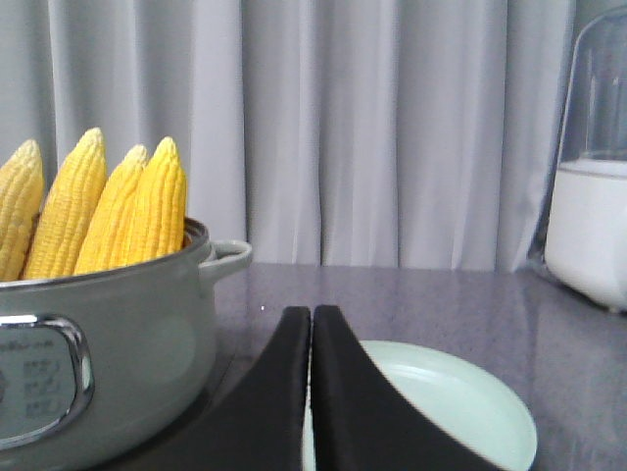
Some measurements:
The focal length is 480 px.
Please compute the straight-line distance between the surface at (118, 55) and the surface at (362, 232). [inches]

about 19.0 inches

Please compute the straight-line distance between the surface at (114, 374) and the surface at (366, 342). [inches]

about 9.1 inches

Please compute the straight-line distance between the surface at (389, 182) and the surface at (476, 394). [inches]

about 17.0 inches

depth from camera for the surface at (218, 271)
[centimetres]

about 36.1 centimetres

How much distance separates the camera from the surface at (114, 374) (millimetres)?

about 295 millimetres

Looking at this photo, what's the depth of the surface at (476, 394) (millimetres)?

about 382 millimetres

